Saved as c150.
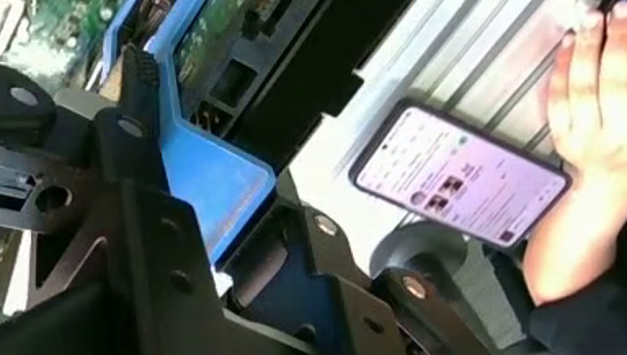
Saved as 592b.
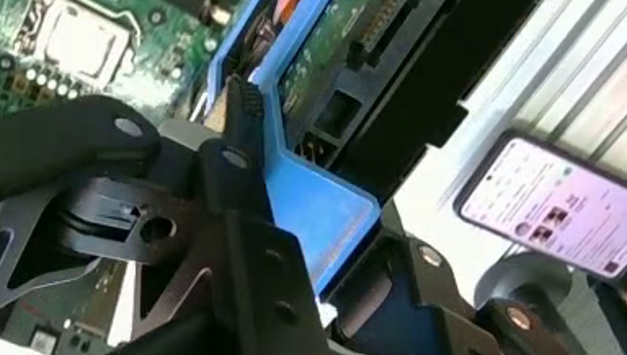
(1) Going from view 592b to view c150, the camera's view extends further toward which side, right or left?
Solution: right
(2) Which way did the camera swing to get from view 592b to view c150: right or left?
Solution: right
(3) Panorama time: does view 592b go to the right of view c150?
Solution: no
